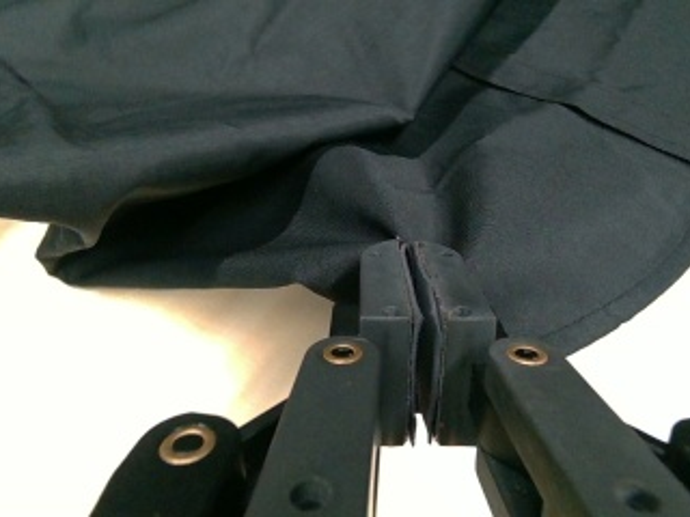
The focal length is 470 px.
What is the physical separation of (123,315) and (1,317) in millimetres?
43

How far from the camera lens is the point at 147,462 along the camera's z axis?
56 mm

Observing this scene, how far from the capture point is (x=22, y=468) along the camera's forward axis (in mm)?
149

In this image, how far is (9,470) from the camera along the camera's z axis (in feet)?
0.490

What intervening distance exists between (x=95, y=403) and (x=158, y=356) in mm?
24

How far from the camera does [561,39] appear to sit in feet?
0.698

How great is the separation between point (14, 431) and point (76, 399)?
0.020 metres

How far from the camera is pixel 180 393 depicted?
0.159m

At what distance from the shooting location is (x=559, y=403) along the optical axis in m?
0.060

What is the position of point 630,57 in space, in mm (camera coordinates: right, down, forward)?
(128, -91, 203)

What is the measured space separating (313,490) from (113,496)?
2.2 centimetres

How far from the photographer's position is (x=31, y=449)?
152 mm

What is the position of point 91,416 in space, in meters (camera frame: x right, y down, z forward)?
(-0.083, 0.052, 0.156)

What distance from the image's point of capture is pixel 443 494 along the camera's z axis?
138 millimetres

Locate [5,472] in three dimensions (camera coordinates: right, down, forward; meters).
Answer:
(-0.105, 0.067, 0.149)

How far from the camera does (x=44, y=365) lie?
163 mm

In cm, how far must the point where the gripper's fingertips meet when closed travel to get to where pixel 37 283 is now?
14.2
